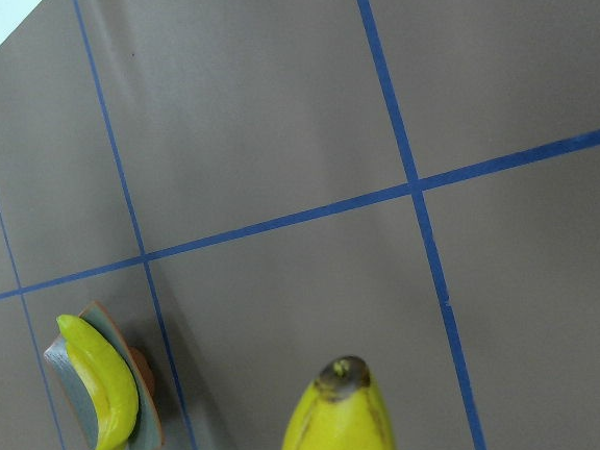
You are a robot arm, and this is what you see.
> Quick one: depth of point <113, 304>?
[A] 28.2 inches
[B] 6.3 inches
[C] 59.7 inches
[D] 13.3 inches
A
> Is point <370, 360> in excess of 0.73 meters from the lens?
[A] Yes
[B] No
B
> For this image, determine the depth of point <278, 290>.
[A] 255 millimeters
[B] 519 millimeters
B
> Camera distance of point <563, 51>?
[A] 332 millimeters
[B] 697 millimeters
A
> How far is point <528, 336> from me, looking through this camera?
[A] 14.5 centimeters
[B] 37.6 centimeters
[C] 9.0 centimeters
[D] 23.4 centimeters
B
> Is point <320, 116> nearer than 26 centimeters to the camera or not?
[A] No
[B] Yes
A
